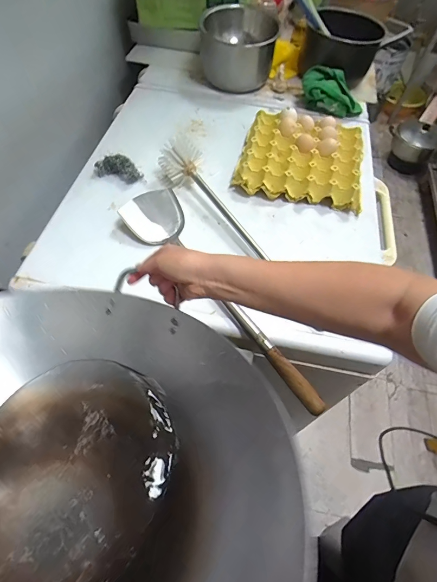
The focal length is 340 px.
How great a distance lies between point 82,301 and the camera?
18.97 inches

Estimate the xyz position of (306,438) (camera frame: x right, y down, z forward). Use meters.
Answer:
(0.355, 0.594, 1.366)

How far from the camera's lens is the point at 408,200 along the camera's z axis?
7.247 ft

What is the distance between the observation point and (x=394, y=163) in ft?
7.266

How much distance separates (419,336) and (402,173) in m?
2.297

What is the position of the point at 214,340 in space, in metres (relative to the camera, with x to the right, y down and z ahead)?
(-0.005, 0.067, 0.455)

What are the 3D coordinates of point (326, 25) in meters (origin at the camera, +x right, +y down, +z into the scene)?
(0.310, -0.765, 0.974)

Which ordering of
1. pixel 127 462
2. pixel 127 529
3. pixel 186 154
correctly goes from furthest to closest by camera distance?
pixel 186 154 → pixel 127 462 → pixel 127 529

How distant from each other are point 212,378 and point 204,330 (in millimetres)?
66

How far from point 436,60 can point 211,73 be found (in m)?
1.488

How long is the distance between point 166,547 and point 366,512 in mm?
332

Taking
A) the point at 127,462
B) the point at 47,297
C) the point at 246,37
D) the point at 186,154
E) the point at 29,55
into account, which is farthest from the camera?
the point at 29,55

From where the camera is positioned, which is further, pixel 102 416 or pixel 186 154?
pixel 186 154

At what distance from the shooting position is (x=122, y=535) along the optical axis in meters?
0.361

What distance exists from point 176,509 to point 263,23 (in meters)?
1.212

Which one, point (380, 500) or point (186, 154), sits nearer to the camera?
point (380, 500)

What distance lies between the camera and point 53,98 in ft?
4.158

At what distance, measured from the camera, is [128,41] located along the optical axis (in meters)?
1.231

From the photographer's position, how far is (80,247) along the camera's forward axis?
0.727m

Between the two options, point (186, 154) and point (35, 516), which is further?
point (186, 154)

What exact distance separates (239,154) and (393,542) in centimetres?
84.8

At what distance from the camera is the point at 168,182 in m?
0.811

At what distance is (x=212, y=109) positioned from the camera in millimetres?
994
